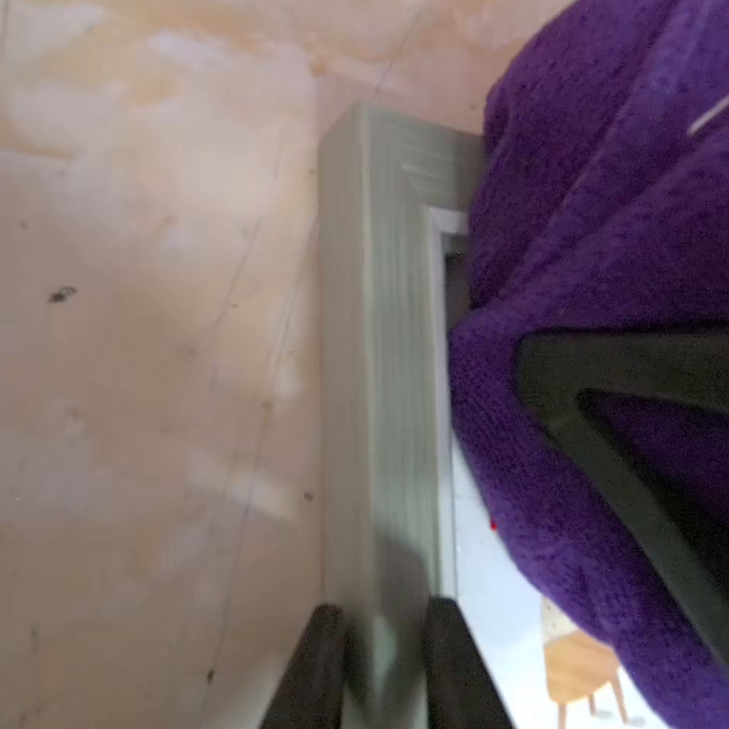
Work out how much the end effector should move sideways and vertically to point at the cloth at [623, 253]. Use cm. 4cm right, 6cm up.
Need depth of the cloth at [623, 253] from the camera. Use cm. 8cm.
